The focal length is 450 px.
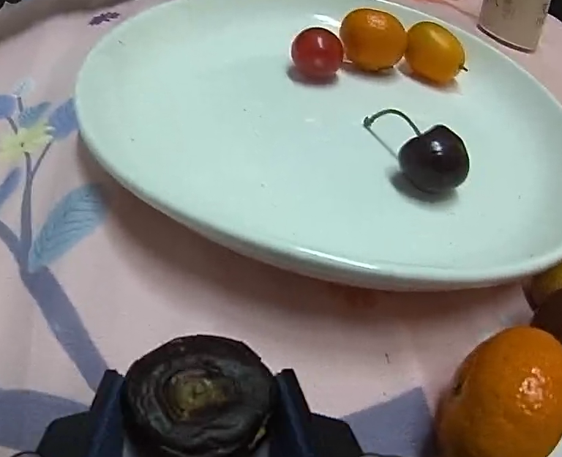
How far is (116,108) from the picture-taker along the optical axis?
0.609ft

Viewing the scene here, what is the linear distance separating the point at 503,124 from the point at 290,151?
138mm

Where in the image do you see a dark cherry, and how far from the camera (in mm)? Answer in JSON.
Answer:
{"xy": [433, 159], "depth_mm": 173}

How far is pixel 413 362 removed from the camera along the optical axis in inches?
5.49

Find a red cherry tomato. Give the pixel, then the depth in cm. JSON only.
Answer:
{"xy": [316, 51], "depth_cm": 23.0}

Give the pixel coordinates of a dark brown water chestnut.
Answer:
(197, 414)

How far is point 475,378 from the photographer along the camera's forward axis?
10.4 cm

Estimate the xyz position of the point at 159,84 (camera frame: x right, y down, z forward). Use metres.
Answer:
(-0.061, -0.076, 0.221)

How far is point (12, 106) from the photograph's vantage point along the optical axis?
0.221 m

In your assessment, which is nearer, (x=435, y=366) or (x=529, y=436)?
(x=529, y=436)

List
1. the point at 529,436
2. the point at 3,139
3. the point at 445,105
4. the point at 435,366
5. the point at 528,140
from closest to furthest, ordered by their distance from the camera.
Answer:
the point at 529,436 < the point at 435,366 < the point at 3,139 < the point at 528,140 < the point at 445,105

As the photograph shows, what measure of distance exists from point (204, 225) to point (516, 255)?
11.9 centimetres

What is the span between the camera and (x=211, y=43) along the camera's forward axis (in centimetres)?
25.5

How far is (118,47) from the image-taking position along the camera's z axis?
8.30 inches

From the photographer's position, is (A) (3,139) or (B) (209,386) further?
(A) (3,139)

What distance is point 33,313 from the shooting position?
13.4 centimetres

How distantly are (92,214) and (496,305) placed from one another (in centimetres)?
16.2

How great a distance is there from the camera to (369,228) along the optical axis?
171 millimetres

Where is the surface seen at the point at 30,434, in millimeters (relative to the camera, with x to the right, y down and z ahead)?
(-72, 60, 107)

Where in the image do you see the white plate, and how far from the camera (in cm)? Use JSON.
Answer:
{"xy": [197, 183], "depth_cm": 17.6}

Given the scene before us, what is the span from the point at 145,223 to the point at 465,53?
23.6cm
